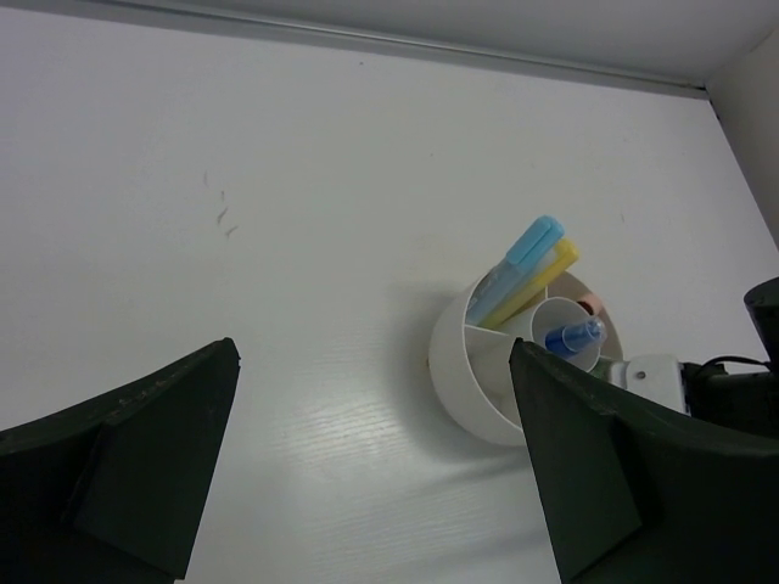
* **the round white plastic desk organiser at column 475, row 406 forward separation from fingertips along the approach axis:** 0.084 m.
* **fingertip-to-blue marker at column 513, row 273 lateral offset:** Right by 0.099 m.
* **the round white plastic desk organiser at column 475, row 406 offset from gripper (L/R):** Right by 0.069 m.
